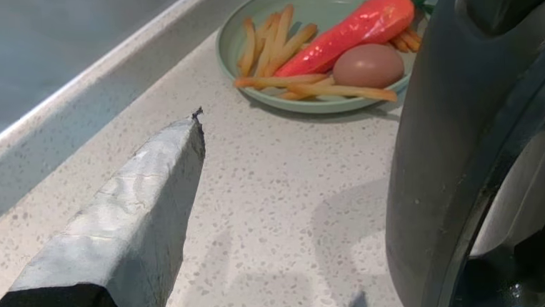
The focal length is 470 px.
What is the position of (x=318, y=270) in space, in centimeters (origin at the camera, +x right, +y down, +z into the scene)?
(3.1, 7.6, 29.9)

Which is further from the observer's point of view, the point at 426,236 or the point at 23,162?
the point at 23,162

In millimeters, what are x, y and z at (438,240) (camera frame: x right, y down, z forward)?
(48, 25, 128)

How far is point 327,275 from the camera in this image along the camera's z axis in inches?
11.65

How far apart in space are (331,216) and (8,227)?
0.23 m

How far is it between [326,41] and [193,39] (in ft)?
0.47

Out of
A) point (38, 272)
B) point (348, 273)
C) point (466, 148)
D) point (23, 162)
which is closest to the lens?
point (38, 272)

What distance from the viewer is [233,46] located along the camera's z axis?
458 mm

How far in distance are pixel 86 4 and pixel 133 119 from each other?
0.321ft

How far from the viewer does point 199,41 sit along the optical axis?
0.48 m

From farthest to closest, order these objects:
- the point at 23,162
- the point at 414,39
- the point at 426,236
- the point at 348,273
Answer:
1. the point at 414,39
2. the point at 23,162
3. the point at 348,273
4. the point at 426,236

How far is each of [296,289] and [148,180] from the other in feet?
0.68

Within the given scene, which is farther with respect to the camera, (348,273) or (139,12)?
(139,12)

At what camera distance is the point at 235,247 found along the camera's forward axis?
1.052 ft

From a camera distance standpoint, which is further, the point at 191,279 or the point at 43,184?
the point at 43,184

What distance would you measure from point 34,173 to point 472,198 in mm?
352

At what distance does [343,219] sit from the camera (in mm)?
322

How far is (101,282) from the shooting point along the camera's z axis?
0.269ft

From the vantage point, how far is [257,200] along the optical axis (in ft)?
1.14

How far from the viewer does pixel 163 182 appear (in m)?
0.11

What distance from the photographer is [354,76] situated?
1.242 ft

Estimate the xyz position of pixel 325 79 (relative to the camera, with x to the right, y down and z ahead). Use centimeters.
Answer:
(4.8, -6.6, 40.8)

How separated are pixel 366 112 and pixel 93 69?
22.8 centimetres
